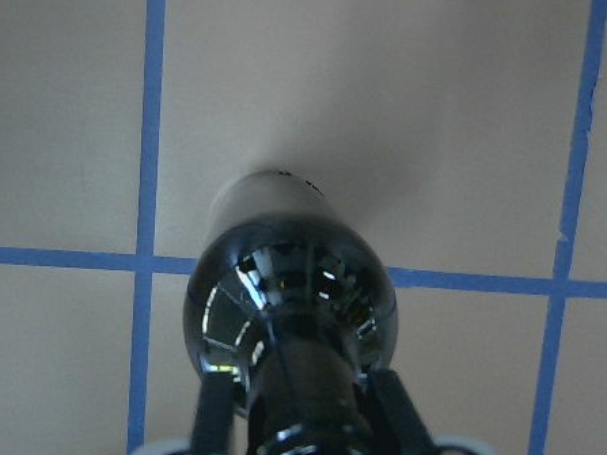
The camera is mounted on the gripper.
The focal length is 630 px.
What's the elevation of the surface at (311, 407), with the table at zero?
It's 23.0 cm up.
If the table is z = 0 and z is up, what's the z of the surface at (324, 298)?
Its height is 16.8 cm.
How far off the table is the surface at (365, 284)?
Its height is 15.6 cm.
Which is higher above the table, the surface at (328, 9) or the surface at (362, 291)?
The surface at (362, 291) is higher.
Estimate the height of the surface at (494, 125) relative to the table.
It's 0.0 cm up.
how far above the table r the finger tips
The drop is 20.0 cm.
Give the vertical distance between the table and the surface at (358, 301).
Its height is 16.2 cm.
